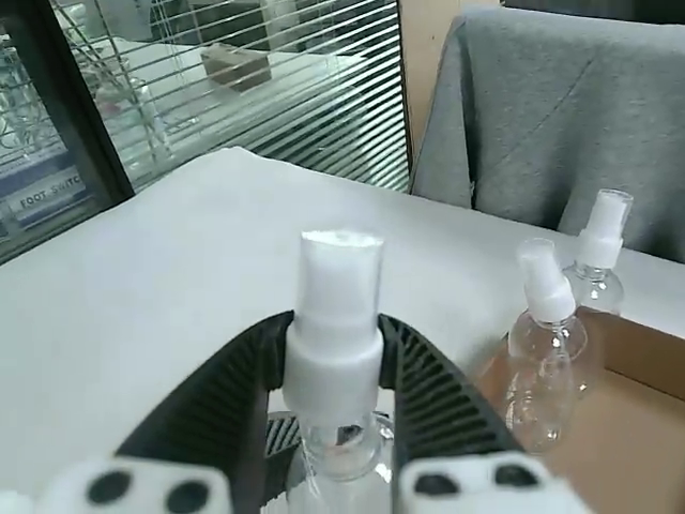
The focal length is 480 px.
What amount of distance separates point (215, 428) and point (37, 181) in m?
0.610

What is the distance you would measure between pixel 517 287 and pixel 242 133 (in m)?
0.556

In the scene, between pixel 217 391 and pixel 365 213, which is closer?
pixel 217 391

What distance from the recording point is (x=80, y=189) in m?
0.612

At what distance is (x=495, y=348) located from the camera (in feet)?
1.245

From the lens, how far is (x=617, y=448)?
30.4cm

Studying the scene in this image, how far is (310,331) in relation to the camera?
0.115m

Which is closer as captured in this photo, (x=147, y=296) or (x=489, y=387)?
(x=489, y=387)

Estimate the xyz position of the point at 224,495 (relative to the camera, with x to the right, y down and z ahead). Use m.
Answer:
(-0.019, 0.035, 0.071)

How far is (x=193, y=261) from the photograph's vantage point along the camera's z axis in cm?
52.0

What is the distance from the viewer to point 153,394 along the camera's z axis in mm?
382

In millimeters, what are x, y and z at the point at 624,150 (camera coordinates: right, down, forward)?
(229, -90, 408)

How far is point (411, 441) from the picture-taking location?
88 millimetres

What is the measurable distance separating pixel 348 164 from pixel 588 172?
2.128 feet

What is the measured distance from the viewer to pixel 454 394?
0.098 m

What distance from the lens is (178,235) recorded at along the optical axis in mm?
565

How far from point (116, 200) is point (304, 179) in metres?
0.255

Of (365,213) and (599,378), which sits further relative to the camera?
(365,213)

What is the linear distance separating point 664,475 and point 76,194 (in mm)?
659

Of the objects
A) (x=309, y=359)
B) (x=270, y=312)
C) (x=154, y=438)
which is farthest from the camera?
(x=270, y=312)

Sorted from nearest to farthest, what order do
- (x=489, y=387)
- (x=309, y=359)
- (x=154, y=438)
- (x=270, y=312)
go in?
(x=154, y=438), (x=309, y=359), (x=489, y=387), (x=270, y=312)

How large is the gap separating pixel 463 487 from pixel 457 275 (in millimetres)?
391

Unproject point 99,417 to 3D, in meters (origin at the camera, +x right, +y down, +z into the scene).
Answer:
(-0.194, 0.123, 0.372)
